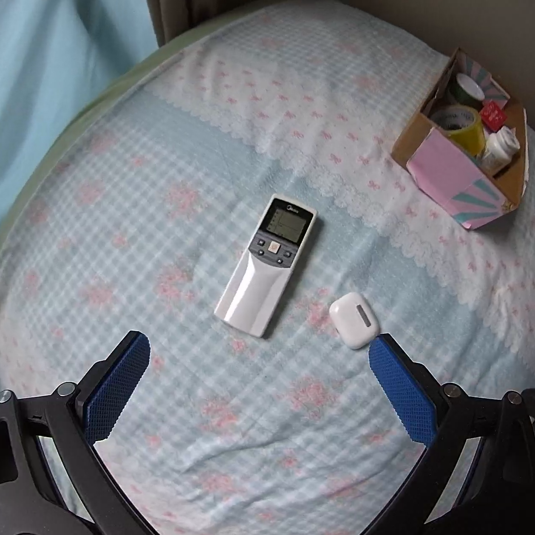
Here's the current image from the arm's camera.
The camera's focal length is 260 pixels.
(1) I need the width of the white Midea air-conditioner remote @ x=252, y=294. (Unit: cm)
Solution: around 5.5 centimetres
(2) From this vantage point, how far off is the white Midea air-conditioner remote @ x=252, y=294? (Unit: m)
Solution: around 0.271 metres
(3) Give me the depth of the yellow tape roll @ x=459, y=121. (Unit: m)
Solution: around 0.264 metres
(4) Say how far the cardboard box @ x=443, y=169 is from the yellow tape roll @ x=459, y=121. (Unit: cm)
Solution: around 11.9 centimetres
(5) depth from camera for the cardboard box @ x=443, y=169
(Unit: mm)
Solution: around 251 millimetres
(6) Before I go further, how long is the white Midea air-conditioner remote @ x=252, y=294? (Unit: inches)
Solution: around 6.1 inches
